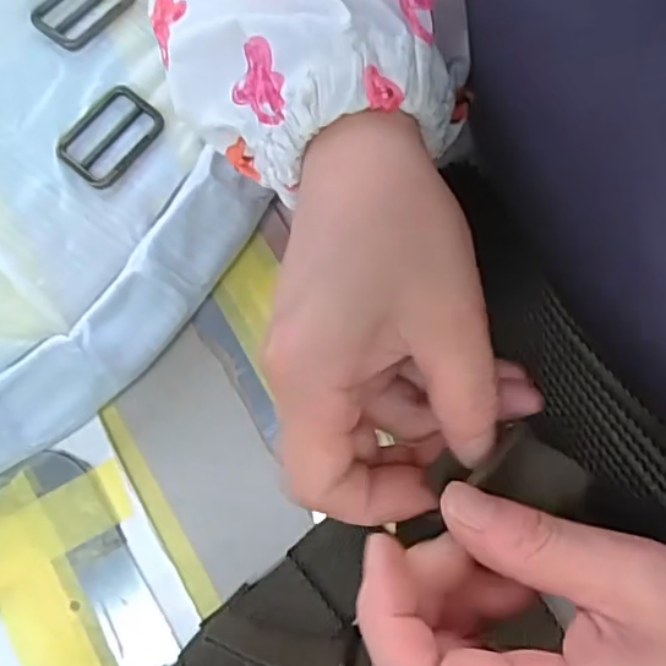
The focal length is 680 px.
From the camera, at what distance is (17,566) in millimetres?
266

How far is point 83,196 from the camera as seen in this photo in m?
0.29

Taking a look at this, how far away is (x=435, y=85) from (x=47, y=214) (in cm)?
17.5

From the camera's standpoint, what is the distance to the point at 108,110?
0.974 feet

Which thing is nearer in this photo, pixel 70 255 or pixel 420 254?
pixel 420 254

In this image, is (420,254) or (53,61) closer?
(420,254)

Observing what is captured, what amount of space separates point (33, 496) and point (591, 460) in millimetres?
214

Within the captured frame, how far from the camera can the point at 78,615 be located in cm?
26.3

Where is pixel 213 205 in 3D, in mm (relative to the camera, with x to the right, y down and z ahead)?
(-49, -52, 279)

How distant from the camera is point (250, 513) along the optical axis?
27.4 centimetres

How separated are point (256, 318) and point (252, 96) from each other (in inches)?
4.09

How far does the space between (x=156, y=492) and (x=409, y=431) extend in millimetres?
115

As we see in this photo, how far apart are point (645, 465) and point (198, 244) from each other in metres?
0.19

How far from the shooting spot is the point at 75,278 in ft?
0.93

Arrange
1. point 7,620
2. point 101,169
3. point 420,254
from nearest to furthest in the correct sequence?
1. point 420,254
2. point 7,620
3. point 101,169

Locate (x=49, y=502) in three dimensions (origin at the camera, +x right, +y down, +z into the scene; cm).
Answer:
(-11.2, 6.7, 27.0)

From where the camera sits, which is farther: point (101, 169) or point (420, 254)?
point (101, 169)

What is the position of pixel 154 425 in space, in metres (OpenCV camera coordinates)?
(-0.072, 0.038, 0.278)

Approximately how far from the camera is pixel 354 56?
0.606 ft

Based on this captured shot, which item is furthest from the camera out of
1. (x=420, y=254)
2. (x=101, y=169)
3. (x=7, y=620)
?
(x=101, y=169)

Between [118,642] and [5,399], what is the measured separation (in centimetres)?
10.3

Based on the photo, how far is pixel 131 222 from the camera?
11.35 inches

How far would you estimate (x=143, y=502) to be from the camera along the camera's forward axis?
0.27m
